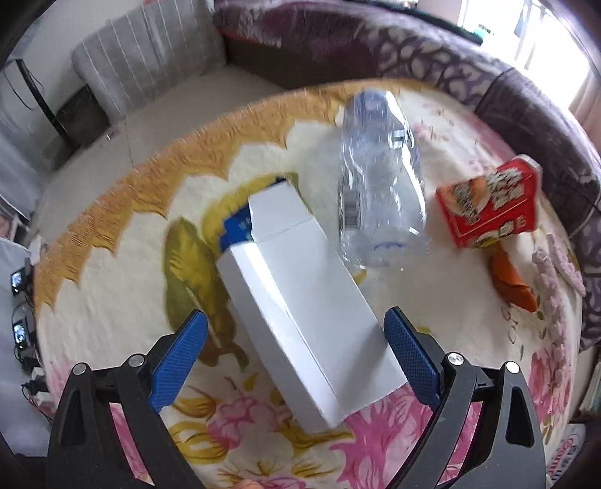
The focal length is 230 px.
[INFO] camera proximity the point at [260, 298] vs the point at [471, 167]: point at [260, 298]
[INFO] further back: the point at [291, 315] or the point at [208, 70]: point at [208, 70]
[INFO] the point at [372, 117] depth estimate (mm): 151
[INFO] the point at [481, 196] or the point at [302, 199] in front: point at [481, 196]
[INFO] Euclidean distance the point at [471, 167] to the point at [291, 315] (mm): 223
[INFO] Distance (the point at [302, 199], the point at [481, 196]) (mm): 133
